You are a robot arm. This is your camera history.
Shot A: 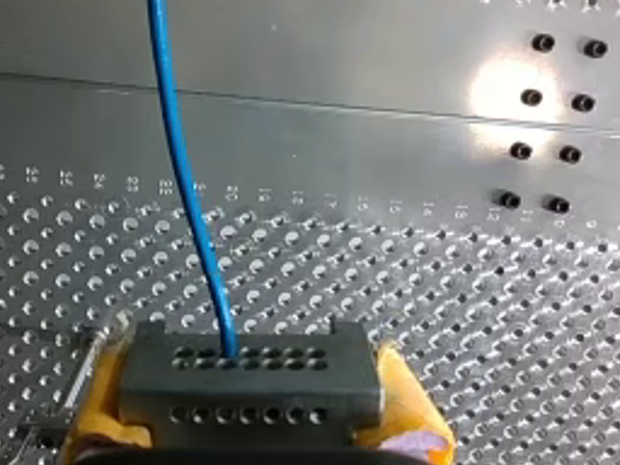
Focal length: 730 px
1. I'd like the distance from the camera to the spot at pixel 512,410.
19.5 in.
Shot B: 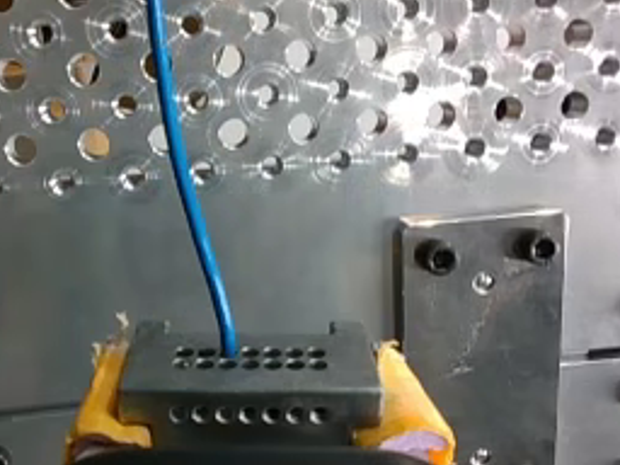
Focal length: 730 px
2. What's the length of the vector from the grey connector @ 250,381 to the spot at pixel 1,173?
4.9 in.
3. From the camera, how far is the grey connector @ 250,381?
4.4 in.
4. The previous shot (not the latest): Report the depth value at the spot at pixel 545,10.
16.9 in.
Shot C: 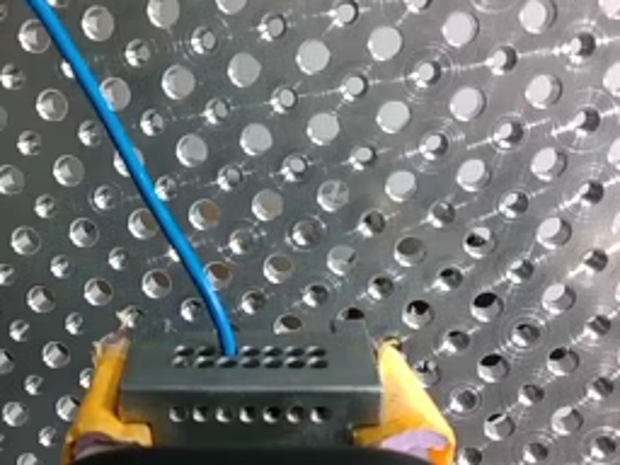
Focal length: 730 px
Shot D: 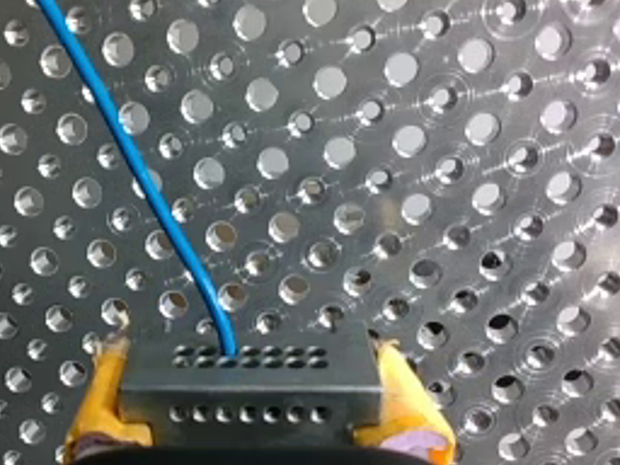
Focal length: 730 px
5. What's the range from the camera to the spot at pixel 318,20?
8.3 in.
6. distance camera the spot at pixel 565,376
9.1 in.
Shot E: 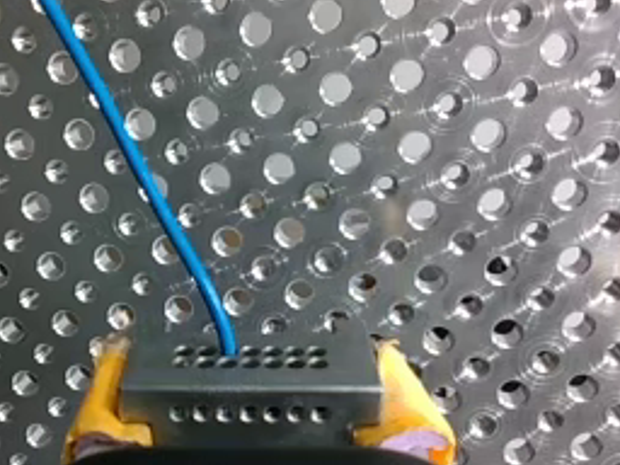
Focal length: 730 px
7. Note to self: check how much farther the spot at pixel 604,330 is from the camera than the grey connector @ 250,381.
4.3 in.
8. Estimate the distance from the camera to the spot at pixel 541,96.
8.4 in.
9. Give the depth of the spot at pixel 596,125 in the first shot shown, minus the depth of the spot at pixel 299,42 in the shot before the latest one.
9.4 in.
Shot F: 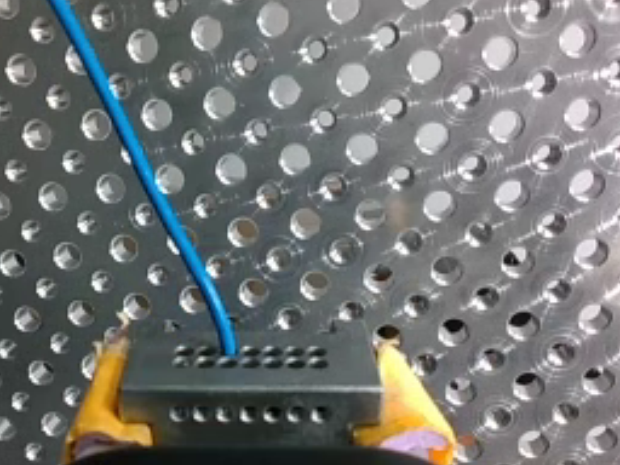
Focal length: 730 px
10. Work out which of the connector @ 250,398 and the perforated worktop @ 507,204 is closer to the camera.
The connector.
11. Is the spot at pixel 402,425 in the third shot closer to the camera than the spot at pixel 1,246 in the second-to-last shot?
Yes.
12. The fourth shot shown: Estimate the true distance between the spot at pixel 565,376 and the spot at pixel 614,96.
3.3 in.
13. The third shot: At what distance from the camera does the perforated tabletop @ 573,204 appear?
8.6 in.
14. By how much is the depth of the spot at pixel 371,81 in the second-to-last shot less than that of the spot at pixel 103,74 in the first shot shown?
7.8 in.
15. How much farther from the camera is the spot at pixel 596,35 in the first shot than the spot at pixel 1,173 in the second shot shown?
9.3 in.
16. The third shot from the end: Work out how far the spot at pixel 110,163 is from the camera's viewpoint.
8.8 in.
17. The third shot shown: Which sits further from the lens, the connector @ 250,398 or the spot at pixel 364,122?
The spot at pixel 364,122.
